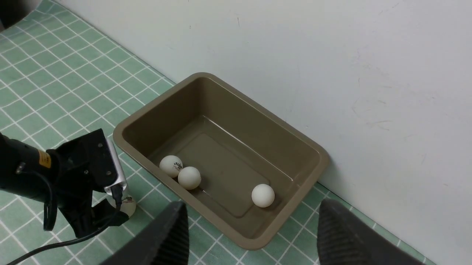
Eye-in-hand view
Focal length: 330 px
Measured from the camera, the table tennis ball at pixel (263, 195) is 56.5 cm away.
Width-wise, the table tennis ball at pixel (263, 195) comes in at 3.9 cm.
